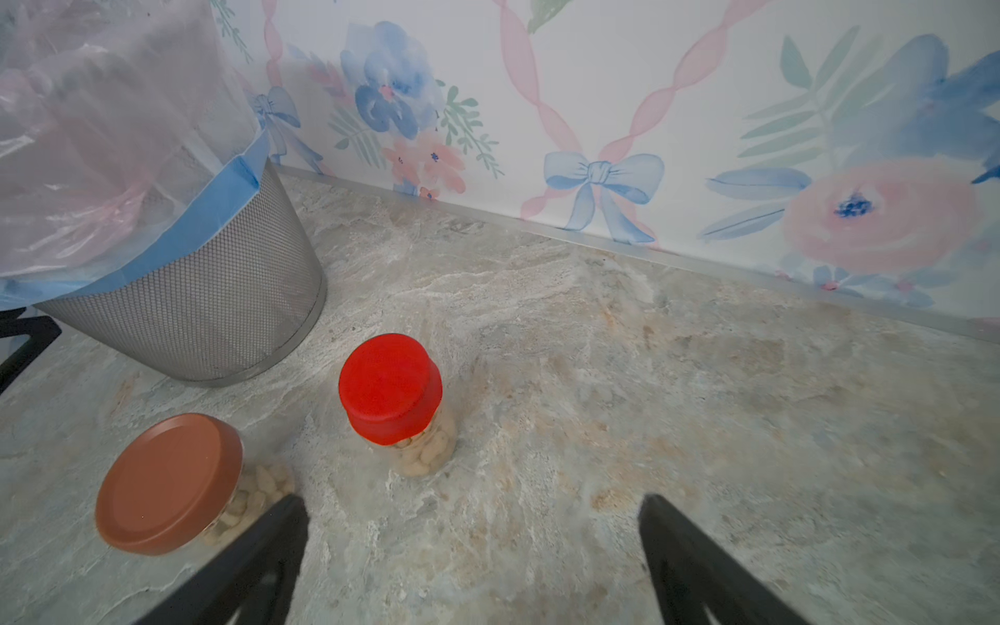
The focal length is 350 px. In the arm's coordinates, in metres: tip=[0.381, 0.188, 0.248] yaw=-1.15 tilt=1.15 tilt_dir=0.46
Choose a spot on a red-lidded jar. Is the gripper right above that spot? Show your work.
Red-lidded jar: pixel (396, 400)
Where the gripper would land: (502, 583)
Offset right in the image ≈ -0.064 m
Offset up in the image ≈ 0.084 m
Image right, in the arm's axes = (cos(yaw), sin(yaw)) = (cos(-1.15), sin(-1.15)) = (0.408, -0.913)
Image up, in the arm's axes = (-sin(yaw), cos(yaw)) = (0.913, 0.408)
Move = offset right × image right + offset up × image up = -0.064 × (0.408, -0.913) + 0.084 × (0.913, 0.408) = (0.051, 0.093) m
New position = tip + move = (0.381, 0.188) + (0.051, 0.093) = (0.432, 0.281) m
Distance to move = √(0.051² + 0.093²) = 0.106 m
Lined up (within 0.02 m)? 0.106 ≥ 0.02, so no
